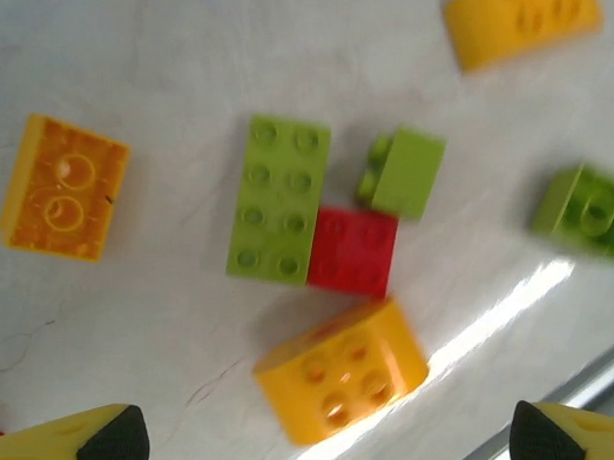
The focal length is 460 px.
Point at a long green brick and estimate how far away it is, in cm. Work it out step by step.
Location: (288, 151)
Edge pixels: (265, 279), (292, 121)
Apparent span = √((292 - 265)² + (279 - 121)²) = 160 px
Actual span ≈ 6.1 cm
Depth = focal length × actual span / apparent span = 460 × 6.1 / 160 = 17.5 cm
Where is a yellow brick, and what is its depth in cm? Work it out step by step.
Location: (339, 372)
Edge pixels: (274, 406), (413, 335)
Apparent span = √((413 - 274)² + (406 - 335)²) = 156 px
Actual span ≈ 5.7 cm
Depth = focal length × actual span / apparent span = 460 × 5.7 / 156 = 16.8 cm
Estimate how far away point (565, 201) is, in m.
0.181
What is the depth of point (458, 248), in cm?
20.1
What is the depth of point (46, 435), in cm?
7.5
